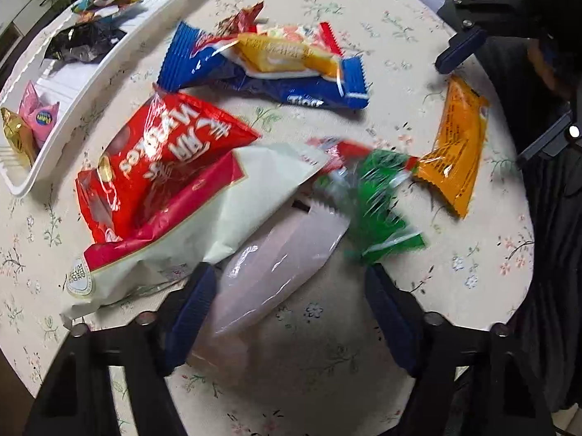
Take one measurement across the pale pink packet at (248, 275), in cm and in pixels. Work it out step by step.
Actual size ≈ 3.1 cm
Edge pixels: (229, 261), (283, 302)
Size in pixels = √((283 - 229)² + (302 - 261)²) = 68 px
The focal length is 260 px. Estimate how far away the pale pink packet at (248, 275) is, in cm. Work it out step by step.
Distance = focal length × actual size / size in pixels = 260 × 3.1 / 68 = 11.9 cm
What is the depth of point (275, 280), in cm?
10.7
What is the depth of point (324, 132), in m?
0.135
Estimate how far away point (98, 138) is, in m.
0.130
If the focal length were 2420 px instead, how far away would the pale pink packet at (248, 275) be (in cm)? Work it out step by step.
Distance = focal length × actual size / size in pixels = 2420 × 3.1 / 68 = 110.3 cm
